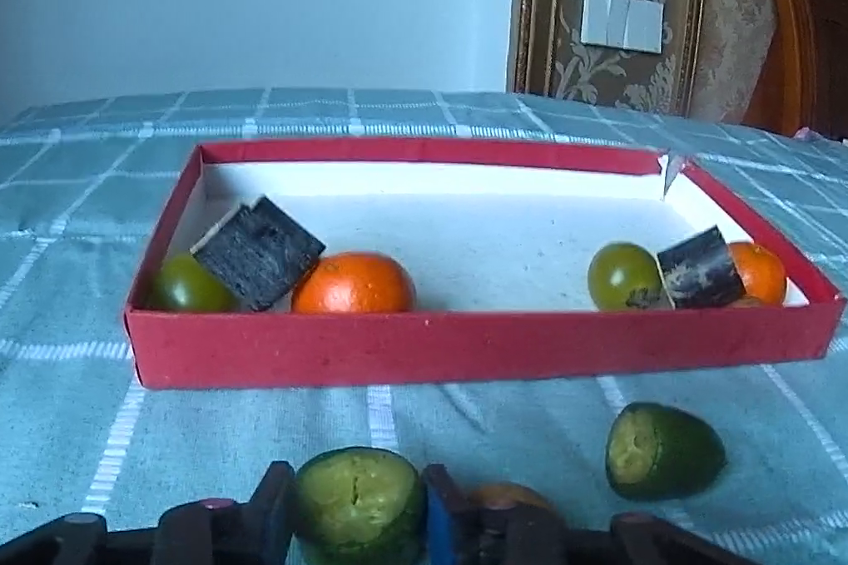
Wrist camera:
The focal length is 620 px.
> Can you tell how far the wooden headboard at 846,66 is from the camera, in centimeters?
99.0 centimeters
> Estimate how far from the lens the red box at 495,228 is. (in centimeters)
33.6 centimeters
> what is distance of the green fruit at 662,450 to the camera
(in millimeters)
167 millimeters
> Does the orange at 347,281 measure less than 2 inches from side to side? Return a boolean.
True
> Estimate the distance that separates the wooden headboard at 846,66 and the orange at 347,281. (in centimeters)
147.1 centimeters
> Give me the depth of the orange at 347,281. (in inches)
8.2 inches
